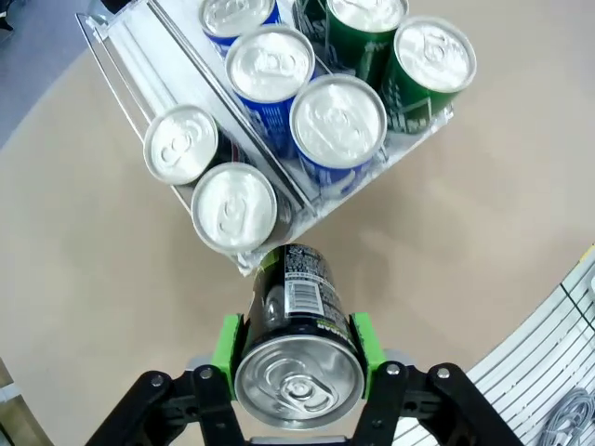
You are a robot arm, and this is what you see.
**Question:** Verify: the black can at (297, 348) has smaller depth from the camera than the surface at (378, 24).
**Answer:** Yes.

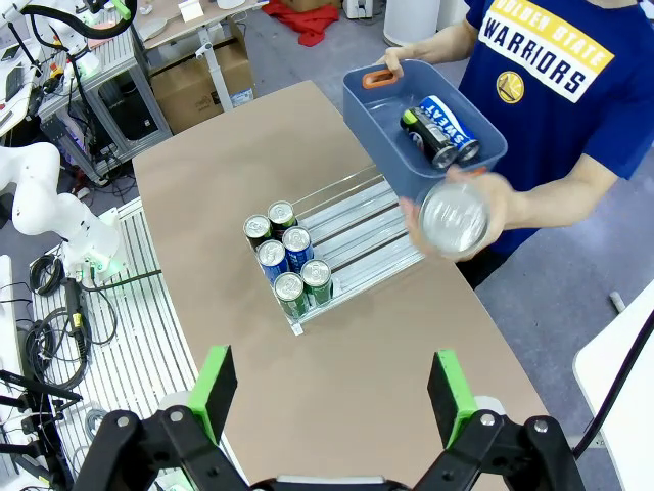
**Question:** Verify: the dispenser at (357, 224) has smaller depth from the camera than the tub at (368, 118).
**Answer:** No.

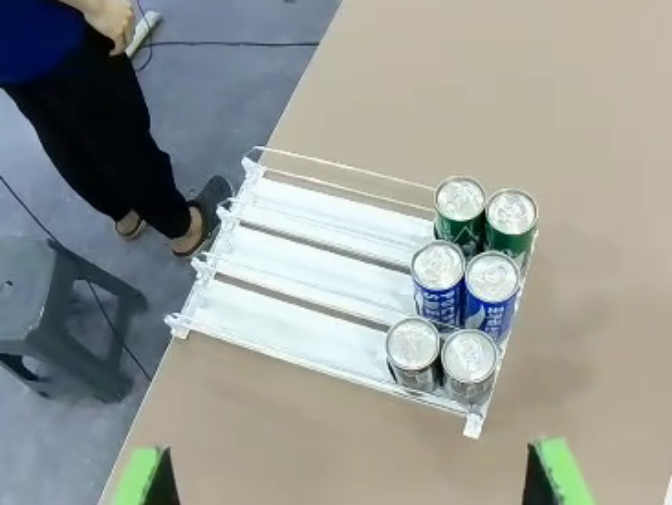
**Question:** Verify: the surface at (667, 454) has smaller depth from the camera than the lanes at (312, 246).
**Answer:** Yes.

